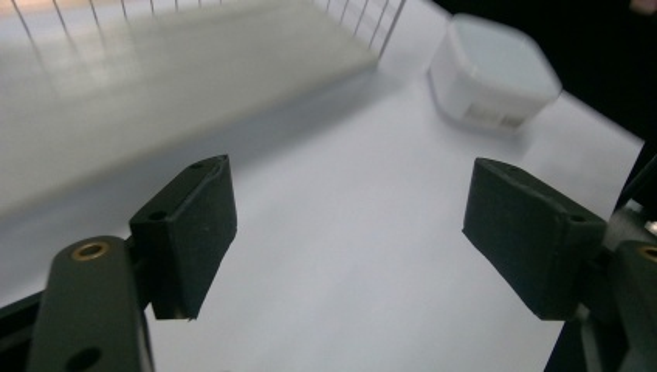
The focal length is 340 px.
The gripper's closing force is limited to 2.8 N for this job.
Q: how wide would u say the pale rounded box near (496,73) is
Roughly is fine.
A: 13 cm
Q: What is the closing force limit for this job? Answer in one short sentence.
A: The closing force limit is 2.8 N.
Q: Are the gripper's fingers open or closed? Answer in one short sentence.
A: The gripper is open.
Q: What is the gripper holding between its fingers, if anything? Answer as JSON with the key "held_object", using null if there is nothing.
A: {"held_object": null}
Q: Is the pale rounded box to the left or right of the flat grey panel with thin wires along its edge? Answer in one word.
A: Right
